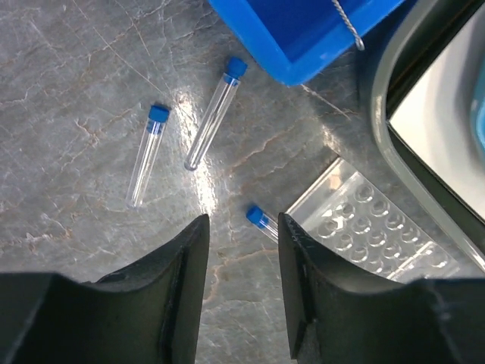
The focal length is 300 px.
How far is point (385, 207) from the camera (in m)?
0.223
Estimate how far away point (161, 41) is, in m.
0.201
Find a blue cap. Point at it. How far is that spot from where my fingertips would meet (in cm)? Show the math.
Where the fingertips would meet: at (243, 220), depth ≈ 14.9 cm
Blue cap: at (236, 68), depth ≈ 20.0 cm
Forward = object depth - fingertip depth = 20.0 - 14.9 = 5.1 cm
Right of the fingertips ≈ -0.5 cm
Down from the fingertips ≈ -9.6 cm
Distance = sqrt(forward^2 + right^2 + down^2) = sqrt(5.1^2 + (-0.5)^2 + (-9.6)^2) = 10.9 cm
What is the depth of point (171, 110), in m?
0.218
